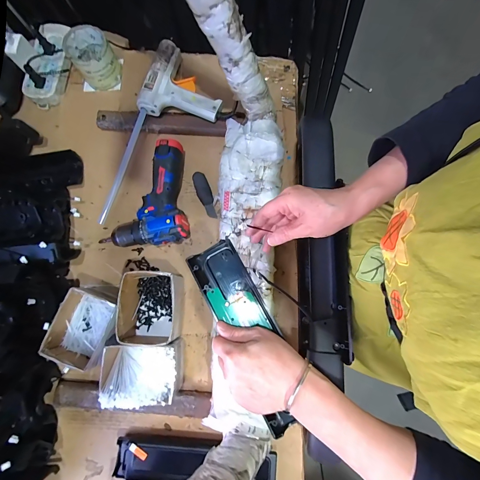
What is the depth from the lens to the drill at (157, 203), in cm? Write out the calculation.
Edges: (157, 140), (157, 245)
Real size across the view ≈ 20.8 cm
Size in pixels = 245 − 140 = 105 px
Focal length ≈ 270 px
Distance from the camera = focal length × real size ÷ size in pixels = 270 × 20.8 ÷ 105 = 53.5 cm
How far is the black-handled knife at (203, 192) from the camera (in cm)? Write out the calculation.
Edges: (197, 171), (211, 217)
Real size across the view ≈ 10.0 cm
Size in pixels = √((211 − 197)² + (217 − 171)²) = 48 px
Distance from the camera = focal length × real size ÷ size in pixels = 270 × 10.0 ÷ 48 = 56.2 cm
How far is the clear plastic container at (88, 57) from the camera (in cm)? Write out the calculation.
Edges: (74, 26), (110, 89)
Real size across the view ≈ 15.4 cm
Size in pixels = √((110 − 74)² + (89 − 26)²) = 73 px
Distance from the camera = focal length × real size ÷ size in pixels = 270 × 15.4 ÷ 73 = 57.0 cm
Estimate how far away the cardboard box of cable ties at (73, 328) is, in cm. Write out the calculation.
Edges: (107, 284), (63, 372)
Real size across the view ≈ 17.4 cm
Size in pixels = √((107 − 63)² + (372 − 284)²) = 98 px
Distance from the camera = focal length × real size ÷ size in pixels = 270 × 17.4 ÷ 98 = 47.9 cm
